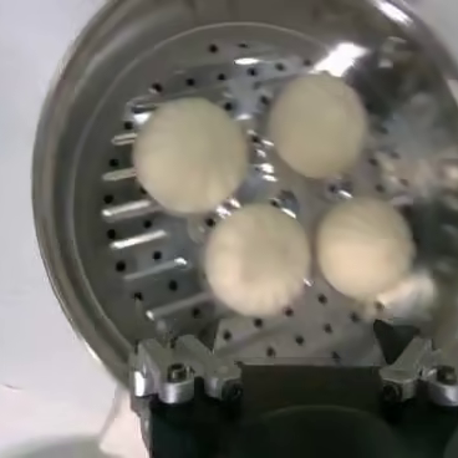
1. How much is the width of the baozi?
Around 7.0 centimeters across.
2. Compute the depth of the baozi in camera coordinates.
26.1 centimeters from the camera.
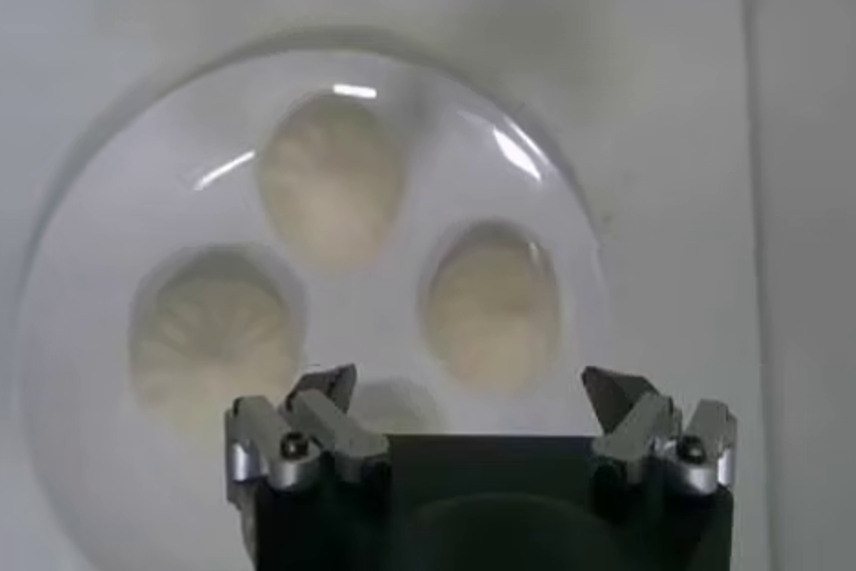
3. How much is the width of the steamed baozi?
Around 8.6 centimeters across.
4. Compute the depth of the plate in camera coordinates.
29.4 centimeters from the camera.
